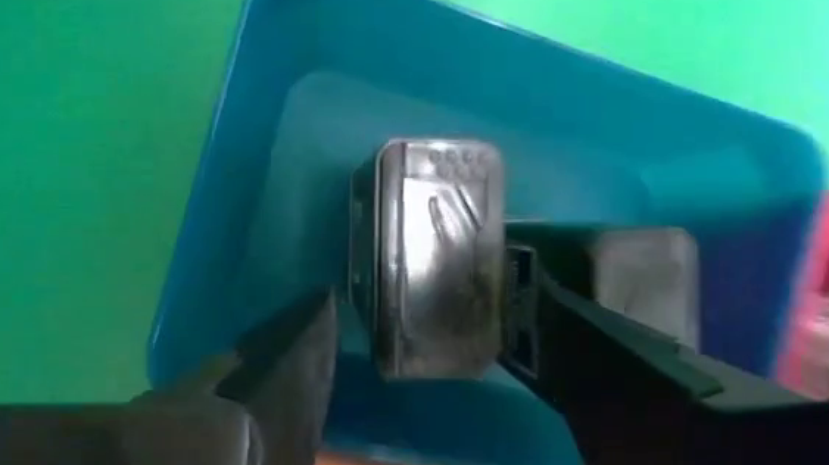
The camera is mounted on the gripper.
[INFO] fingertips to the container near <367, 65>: 4.3 inches
